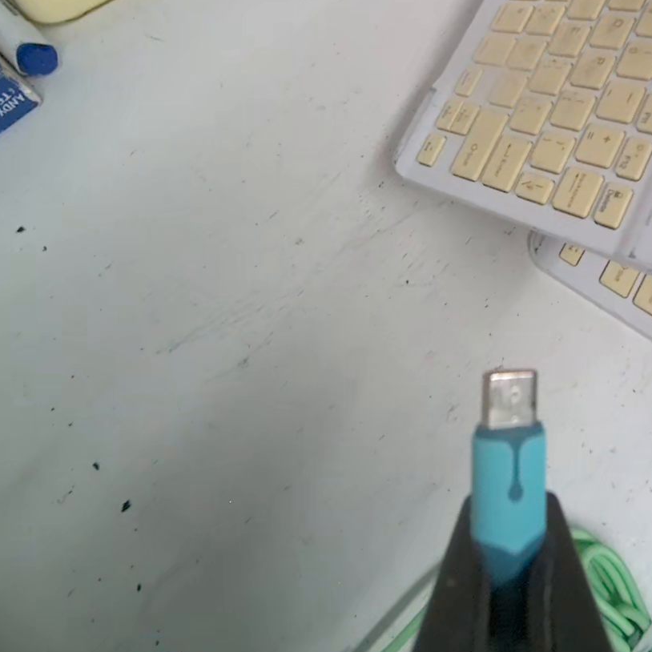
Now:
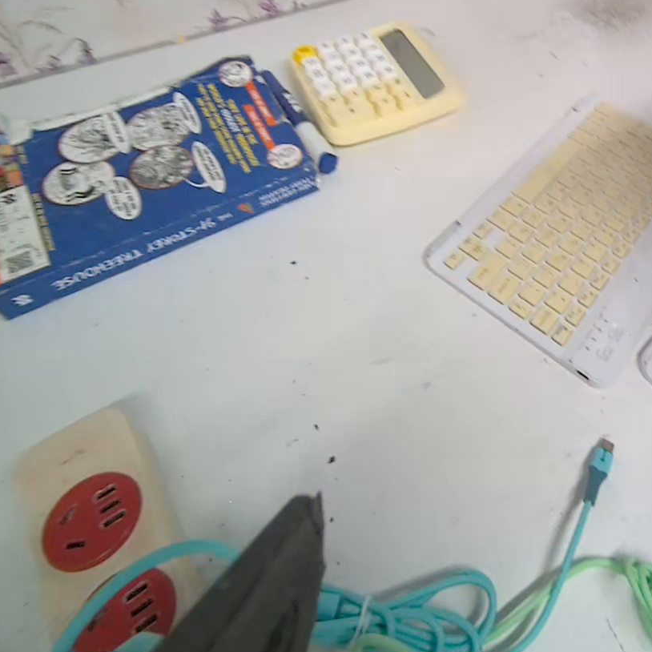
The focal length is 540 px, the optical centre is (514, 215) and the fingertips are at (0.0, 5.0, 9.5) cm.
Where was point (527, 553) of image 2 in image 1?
[410, 556]
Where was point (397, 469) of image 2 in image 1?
[221, 492]
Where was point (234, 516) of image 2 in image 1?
[0, 622]
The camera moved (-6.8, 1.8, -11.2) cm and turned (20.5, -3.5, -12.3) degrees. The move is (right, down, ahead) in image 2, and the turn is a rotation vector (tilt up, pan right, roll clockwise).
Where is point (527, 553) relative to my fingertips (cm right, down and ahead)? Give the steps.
In image 1: (410, 556)
Lens distortion: small
Without the rotation = (410, 556) rotated by (-20.5, 3.5, 12.3) degrees = (291, 868)
Shift in y = 868 - 553 = 315 px
Pixels from centre = 868 - 215 = 653 px
Depth = (focal length * move down - pixels from centre * move ahead) / shift = (540 * 1.8 - 653 * (-11.2)) / 315 = (972 - (-7313.6)) / 315 = 8285.6 / 315 = 26.3 cm
Right of the camera: about 0.7 cm
Down from the camera: about 15.5 cm
From the fingertips = (right, down, depth) - fingertips = (0.7, 15.5, 26.3) - (0.0, 5.0, 9.5) = (0.7, 10.5, 16.8) cm
Between the fingers? no
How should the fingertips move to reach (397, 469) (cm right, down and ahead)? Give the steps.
In image 1: (221, 492)
Lens distortion: small
Without the rotation = (221, 492) rotated by (-20.5, 3.5, 12.3) degrees = (102, 690)
Shift in x = 102 - 397 = -295 px
Pixels from centre = 102 - 514 = -412 px
Depth = (focal length * move right - pixels from centre * move ahead) / shift = (540 * (-6.8) - (-412) * (-11.2)) / (-295) = (-3672 - 4614.4) / (-295) = -8286.4 / (-295) = 28.1 cm
Right of the camera: about -6.1 cm
Down from the camera: about 12.4 cm
From the fingertips = (right, down, depth) - fingertips = (-6.1, 12.4, 28.1) - (0.0, 5.0, 9.5) = (-6.1, 7.4, 18.6) cm
Between the fingers? no
